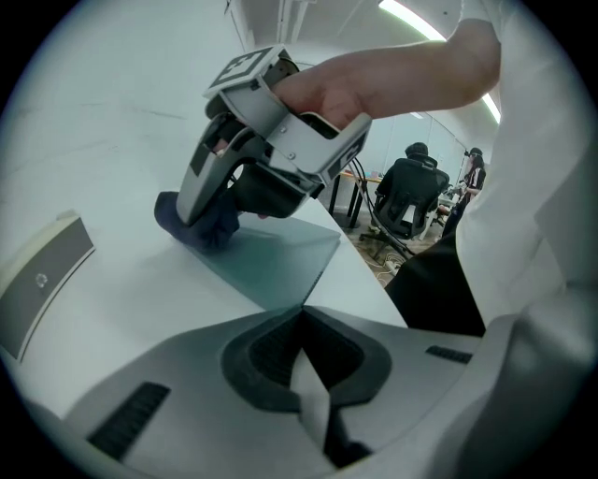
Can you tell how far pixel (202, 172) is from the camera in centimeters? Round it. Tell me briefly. Somewhere near 11 centimeters.
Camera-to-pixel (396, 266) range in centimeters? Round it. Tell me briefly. 123 centimeters, roughly.
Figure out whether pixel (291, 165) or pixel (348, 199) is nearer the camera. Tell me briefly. Pixel (291, 165) is closest.
